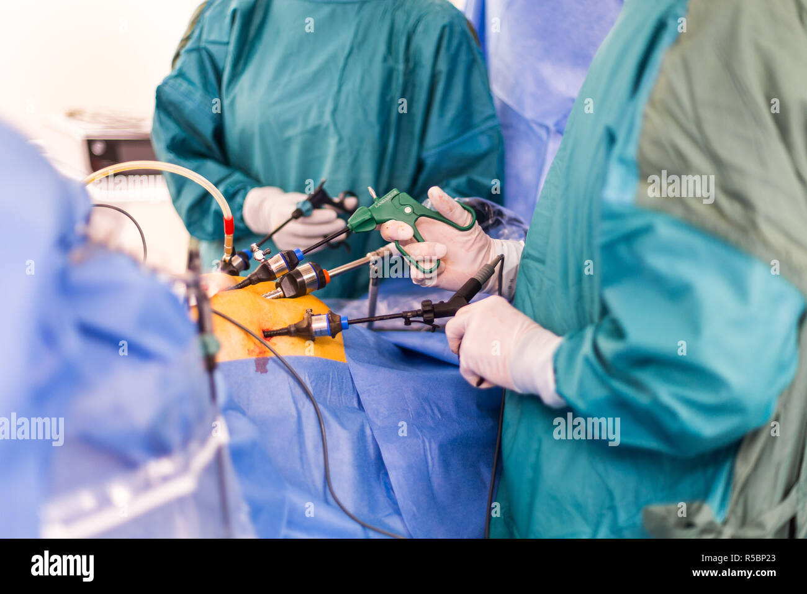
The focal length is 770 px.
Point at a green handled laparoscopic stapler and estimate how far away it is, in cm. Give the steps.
Location: (396, 212)
Edges: (303, 250), (475, 220)
Span in the image = √((475 − 303)² + (250 − 220)²) = 175 px
Physical span ≈ 21.2 cm
Depth = focal length × physical span ÷ span in the image = 770 × 21.2 ÷ 175 = 93.3 cm
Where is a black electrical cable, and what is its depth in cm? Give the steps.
Location: (497, 438)
Edges: (487, 537), (502, 256)
Span in the image = √((502 − 487)² + (537 − 256)²) = 281 px
Physical span ≈ 28.4 cm
Depth = focal length × physical span ÷ span in the image = 770 × 28.4 ÷ 281 = 77.8 cm
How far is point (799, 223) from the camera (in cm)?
59.6
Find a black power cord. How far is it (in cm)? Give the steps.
Location: (319, 419)
Edges: (215, 309), (392, 537)
Span in the image = √((392 − 215)² + (537 − 309)²) = 289 px
Physical span ≈ 29.1 cm
Depth = focal length × physical span ÷ span in the image = 770 × 29.1 ÷ 289 = 77.5 cm
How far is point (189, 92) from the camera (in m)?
1.172
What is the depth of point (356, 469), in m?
0.746
